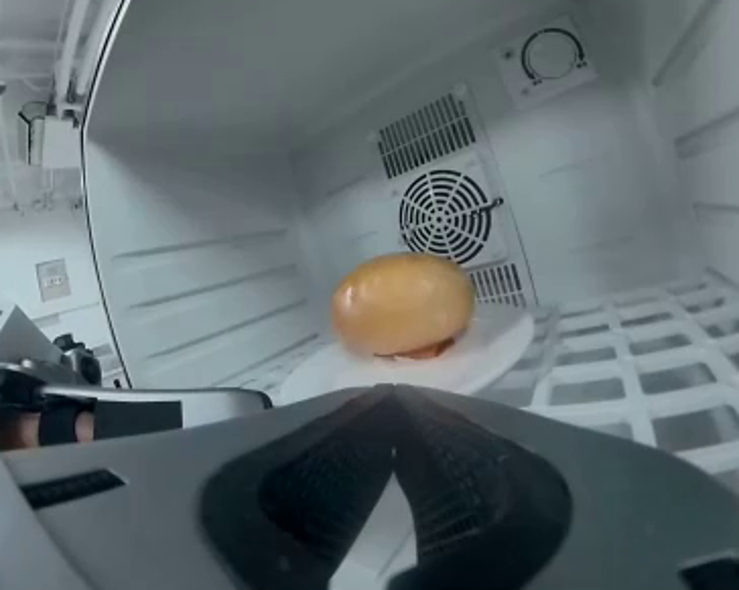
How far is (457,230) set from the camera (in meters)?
0.24

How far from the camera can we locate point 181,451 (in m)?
0.06

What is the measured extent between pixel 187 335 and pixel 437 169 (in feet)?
0.83

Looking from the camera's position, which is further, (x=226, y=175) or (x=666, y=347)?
(x=226, y=175)

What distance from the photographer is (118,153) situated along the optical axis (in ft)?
0.67

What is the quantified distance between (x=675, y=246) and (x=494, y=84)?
0.589 feet

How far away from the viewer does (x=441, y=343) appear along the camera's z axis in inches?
6.85

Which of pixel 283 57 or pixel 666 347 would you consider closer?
pixel 666 347

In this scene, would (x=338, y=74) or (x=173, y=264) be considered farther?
(x=173, y=264)

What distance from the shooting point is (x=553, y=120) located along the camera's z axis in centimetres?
17.4

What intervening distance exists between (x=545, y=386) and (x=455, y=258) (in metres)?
0.15

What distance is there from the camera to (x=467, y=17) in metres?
0.15

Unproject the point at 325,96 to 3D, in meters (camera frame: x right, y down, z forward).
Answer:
(-0.043, -0.175, 0.237)

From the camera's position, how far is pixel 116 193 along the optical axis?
0.20 metres

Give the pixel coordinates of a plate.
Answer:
[498,339]

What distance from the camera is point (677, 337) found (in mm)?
104

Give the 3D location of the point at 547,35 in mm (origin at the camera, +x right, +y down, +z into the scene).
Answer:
(130, -187, 152)

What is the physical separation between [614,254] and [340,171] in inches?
10.14
